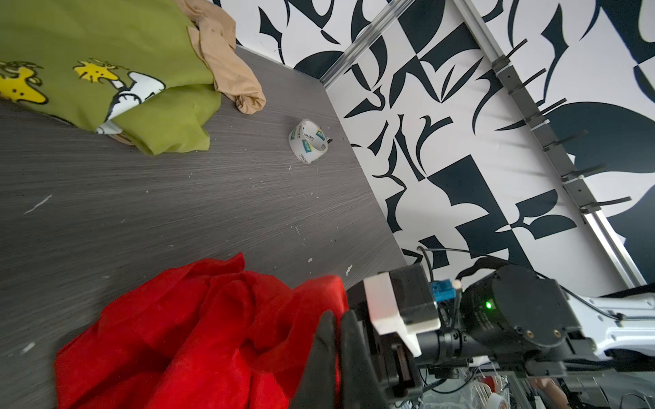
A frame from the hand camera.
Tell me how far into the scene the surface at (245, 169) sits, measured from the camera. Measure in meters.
0.413 meters.

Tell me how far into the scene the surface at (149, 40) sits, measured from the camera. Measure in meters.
0.298 meters.

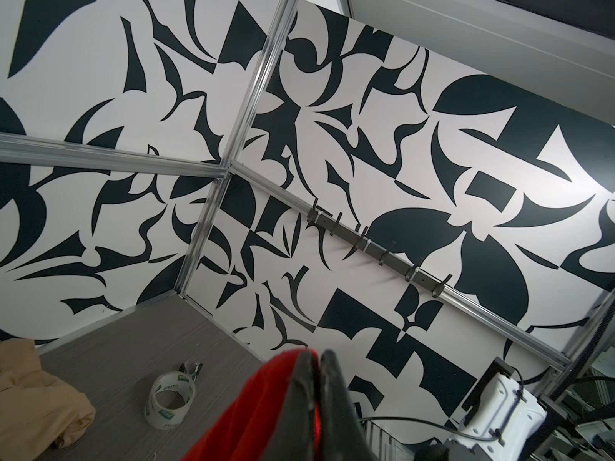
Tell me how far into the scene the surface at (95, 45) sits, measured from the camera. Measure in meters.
0.407 meters.

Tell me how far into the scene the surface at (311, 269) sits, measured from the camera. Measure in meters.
0.787 meters.

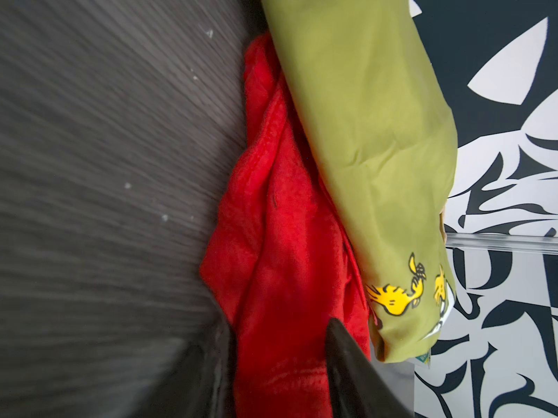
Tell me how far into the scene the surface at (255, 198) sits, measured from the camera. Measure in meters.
0.098 meters.

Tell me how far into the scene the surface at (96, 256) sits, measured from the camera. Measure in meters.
0.064 meters.

